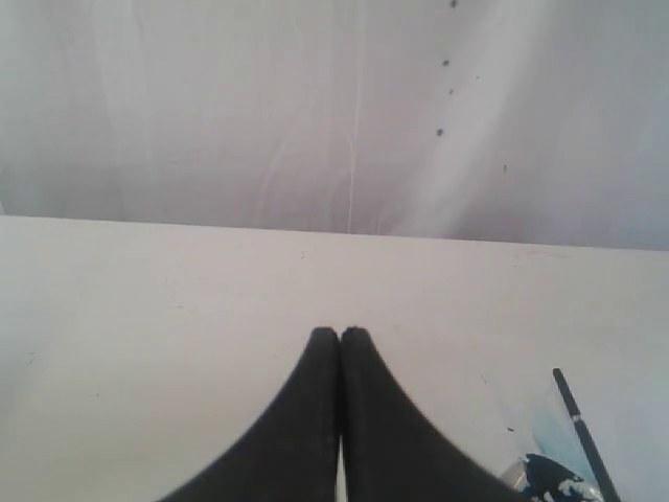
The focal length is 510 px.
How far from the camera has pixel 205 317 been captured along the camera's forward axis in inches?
22.78

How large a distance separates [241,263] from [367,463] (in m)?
0.636

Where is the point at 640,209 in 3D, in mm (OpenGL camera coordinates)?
(526, 31, -889)

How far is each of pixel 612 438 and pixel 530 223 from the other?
472 millimetres

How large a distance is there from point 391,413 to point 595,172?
2.917 ft

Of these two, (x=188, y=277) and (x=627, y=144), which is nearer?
(x=188, y=277)

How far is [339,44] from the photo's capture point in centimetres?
74.6

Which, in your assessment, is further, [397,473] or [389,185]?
[389,185]

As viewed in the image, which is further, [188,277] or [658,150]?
[658,150]

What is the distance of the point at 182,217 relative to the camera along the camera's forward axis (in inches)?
34.14

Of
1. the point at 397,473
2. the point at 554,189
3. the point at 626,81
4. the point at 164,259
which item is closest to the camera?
the point at 397,473

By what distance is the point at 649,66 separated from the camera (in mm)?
769

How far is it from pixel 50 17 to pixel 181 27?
0.174 meters

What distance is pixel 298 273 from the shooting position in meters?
0.681

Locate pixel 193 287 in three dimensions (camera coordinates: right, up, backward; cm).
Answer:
(-16.9, -7.2, -63.0)

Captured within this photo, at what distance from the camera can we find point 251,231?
0.772 metres

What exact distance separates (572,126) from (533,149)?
0.065 metres

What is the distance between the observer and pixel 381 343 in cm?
56.9

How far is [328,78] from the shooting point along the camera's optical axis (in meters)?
0.770

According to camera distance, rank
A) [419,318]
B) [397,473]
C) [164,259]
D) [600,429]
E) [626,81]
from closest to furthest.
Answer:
[397,473], [600,429], [419,318], [164,259], [626,81]

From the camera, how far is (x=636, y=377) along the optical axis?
0.562 m

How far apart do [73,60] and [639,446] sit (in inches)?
32.40

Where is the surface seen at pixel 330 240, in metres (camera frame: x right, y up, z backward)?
(-0.003, -0.018, -0.772)
